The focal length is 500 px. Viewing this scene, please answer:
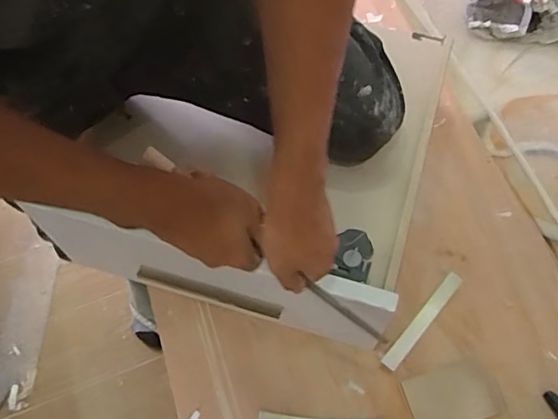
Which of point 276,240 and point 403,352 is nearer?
point 276,240

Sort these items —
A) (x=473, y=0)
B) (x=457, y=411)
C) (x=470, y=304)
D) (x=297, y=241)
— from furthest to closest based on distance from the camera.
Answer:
(x=473, y=0), (x=470, y=304), (x=457, y=411), (x=297, y=241)

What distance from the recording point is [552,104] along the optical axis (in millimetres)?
976

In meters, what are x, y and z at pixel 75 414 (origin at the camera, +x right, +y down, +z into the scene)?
(-0.454, 0.463, 1.164)

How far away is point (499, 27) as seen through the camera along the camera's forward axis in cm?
102.6

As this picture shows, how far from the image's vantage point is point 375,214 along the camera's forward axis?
2.078 feet

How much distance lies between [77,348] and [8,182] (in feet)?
3.35

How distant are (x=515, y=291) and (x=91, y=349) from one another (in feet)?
3.23

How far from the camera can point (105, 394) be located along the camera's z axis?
1187mm

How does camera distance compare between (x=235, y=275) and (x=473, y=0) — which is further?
(x=473, y=0)

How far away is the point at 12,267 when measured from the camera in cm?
134.6

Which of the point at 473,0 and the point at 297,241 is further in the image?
the point at 473,0

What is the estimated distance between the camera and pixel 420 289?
28.36 inches

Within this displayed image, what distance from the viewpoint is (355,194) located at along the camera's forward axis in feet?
2.15

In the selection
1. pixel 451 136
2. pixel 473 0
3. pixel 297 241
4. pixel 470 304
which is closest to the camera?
pixel 297 241

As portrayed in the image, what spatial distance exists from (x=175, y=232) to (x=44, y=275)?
3.522 feet

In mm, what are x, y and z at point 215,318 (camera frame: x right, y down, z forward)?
(-89, 158, 729)

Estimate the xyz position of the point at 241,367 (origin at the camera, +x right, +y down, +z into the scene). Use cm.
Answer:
(-5.0, 21.9, 69.4)

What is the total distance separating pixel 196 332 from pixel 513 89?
2.570 feet

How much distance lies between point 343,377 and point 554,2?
892mm

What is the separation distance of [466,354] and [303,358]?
23.1 centimetres

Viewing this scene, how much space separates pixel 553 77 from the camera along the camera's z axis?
100.6cm

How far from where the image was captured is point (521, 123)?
95.5 centimetres
